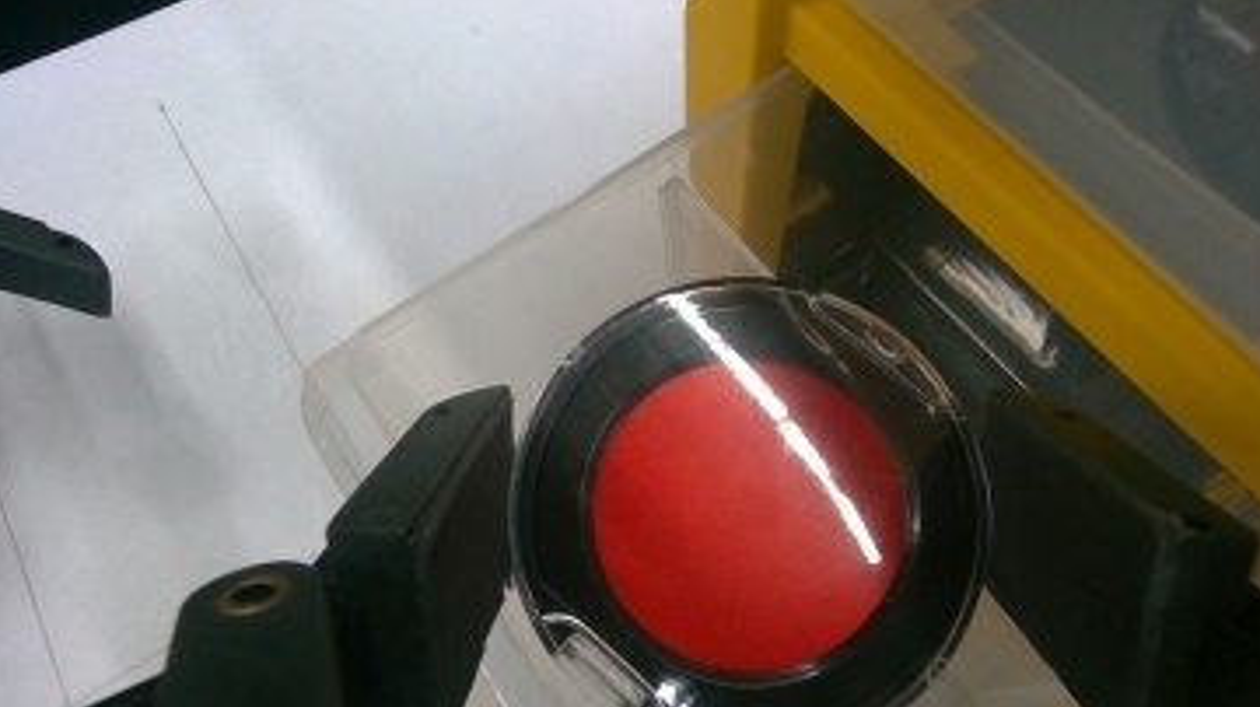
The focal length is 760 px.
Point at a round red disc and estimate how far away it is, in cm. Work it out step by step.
Location: (750, 495)
Endpoints: (593, 516), (904, 516)
Size in the image = 904 - 593 = 311 px
Physical size ≈ 3.3 cm
Distance = focal length · physical size / size in the image = 760 · 3.3 / 311 = 8.1 cm
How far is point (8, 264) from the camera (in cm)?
17.9
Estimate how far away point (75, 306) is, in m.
0.193
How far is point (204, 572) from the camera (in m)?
0.216
